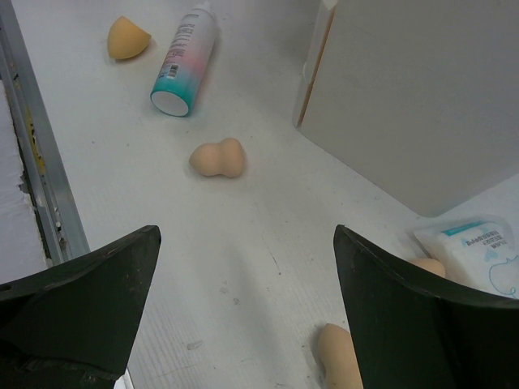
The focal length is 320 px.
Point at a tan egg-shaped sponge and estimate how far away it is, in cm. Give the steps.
Location: (128, 40)
Edge pixels: (113, 57), (136, 25)
Apparent size = sqrt((136 - 113)^2 + (57 - 25)^2) = 39 px
Physical size: about 4.6 cm
Depth = focal length * physical size / apparent size = 320 * 4.6 / 39 = 37.7 cm
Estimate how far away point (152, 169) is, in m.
0.337
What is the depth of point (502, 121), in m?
0.205
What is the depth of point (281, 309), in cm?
29.2
